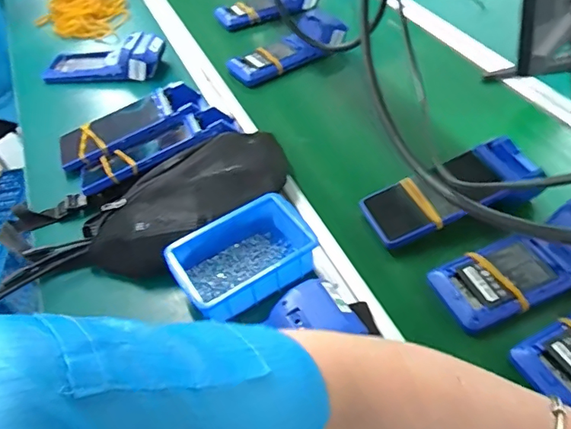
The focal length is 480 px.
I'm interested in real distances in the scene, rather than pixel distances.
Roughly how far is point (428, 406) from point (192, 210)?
34.1 centimetres

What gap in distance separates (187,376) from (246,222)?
1.082 feet

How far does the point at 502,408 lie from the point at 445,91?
0.65 m

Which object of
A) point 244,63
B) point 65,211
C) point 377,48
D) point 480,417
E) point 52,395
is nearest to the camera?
point 52,395

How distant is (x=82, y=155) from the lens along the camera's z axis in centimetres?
68.5

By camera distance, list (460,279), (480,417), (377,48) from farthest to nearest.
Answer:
(377,48) → (460,279) → (480,417)

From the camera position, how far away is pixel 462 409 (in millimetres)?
304

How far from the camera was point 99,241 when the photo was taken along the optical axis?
0.56m

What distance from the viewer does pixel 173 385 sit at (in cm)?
23.0

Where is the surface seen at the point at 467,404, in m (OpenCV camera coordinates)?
(0.117, 0.122, 0.304)

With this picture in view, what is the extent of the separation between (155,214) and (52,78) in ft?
1.51

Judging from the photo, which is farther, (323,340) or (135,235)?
(135,235)

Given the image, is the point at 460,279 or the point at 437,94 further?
the point at 437,94

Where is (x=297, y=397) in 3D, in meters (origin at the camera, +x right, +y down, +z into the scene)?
(0.007, 0.103, 0.267)

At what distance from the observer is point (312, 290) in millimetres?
461

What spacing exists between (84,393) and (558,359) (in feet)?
1.37

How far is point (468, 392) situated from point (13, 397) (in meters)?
0.26

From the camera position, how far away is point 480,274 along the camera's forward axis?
0.51 meters

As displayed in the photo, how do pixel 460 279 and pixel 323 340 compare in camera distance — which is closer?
pixel 323 340

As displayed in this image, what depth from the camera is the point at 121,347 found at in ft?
0.75

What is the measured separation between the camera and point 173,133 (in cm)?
68.9

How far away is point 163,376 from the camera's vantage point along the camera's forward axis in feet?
0.76

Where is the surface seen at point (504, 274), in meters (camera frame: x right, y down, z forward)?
(0.231, 0.064, 0.502)
